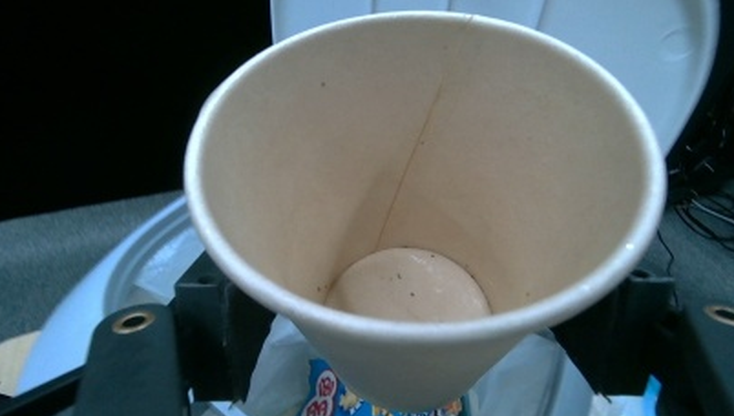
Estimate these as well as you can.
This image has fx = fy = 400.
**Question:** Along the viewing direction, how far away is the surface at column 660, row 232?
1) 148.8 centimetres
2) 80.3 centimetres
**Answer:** 1

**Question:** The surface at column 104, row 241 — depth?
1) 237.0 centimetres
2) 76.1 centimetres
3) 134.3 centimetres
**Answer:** 3

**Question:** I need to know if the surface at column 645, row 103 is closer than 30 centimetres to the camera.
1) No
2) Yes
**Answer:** 2

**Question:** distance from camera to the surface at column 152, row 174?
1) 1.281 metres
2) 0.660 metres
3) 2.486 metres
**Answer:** 1

